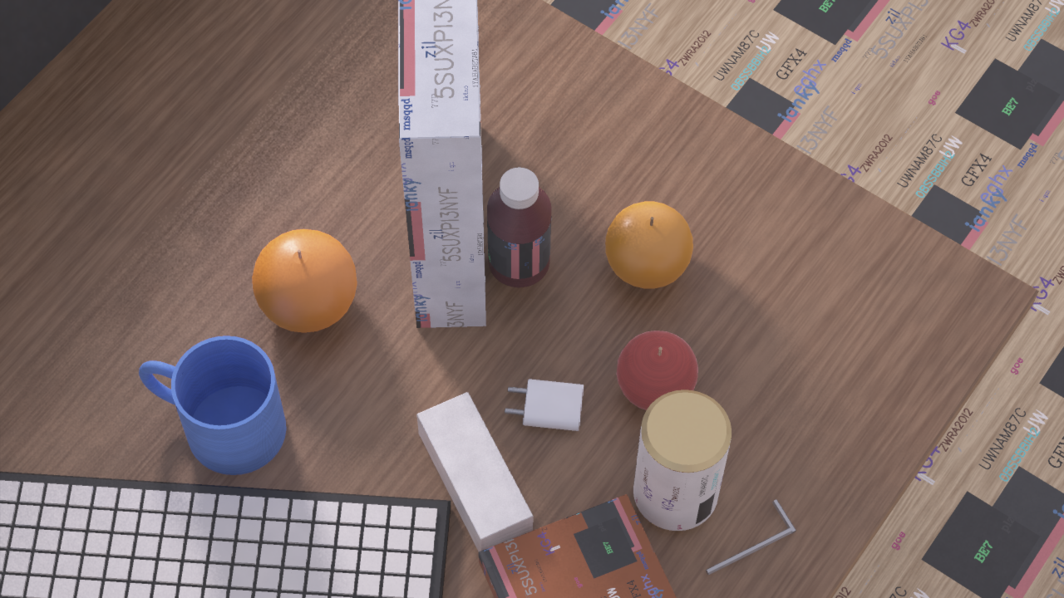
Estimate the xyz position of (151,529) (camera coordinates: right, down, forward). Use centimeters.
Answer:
(-29.0, 17.6, 156.9)

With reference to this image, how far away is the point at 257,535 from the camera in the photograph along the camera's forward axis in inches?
61.71

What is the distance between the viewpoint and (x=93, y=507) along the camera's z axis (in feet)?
5.19

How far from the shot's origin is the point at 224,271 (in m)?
1.70

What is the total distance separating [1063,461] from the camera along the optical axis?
2570mm

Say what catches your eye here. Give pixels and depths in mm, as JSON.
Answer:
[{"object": "bottle", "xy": [519, 229], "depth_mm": 1612}, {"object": "block", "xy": [474, 472], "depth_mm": 1571}]

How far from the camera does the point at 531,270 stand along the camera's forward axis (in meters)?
1.67

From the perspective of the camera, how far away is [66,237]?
1.71 m

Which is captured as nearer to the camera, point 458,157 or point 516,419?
point 458,157

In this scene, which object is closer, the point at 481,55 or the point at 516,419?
the point at 516,419

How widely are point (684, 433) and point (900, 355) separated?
10.10 inches

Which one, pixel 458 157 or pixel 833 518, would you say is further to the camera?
pixel 833 518

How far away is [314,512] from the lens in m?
1.58

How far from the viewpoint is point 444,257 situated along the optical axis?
1.57 meters

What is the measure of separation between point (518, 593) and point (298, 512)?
18.1cm

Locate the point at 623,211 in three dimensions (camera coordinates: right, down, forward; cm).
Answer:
(7.4, -7.1, 166.4)

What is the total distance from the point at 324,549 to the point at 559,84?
1.553 feet

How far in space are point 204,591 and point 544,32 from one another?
1.919 feet
